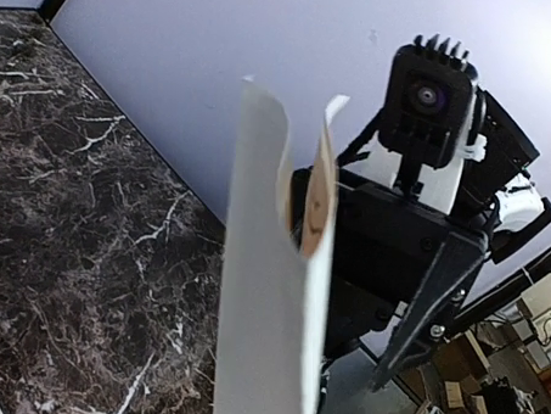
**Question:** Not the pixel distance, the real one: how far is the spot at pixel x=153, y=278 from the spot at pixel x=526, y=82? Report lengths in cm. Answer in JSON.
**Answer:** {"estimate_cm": 64.2}

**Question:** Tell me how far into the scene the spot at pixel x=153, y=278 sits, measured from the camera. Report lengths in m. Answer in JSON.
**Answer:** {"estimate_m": 0.503}

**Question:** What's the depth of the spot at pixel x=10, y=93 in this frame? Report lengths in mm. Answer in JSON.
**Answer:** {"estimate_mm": 483}

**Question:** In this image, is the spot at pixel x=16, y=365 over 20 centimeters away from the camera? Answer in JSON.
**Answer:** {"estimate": true}

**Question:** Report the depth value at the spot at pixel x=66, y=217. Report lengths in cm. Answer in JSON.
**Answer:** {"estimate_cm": 44.8}

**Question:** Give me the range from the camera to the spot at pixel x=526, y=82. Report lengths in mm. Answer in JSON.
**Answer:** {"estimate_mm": 583}

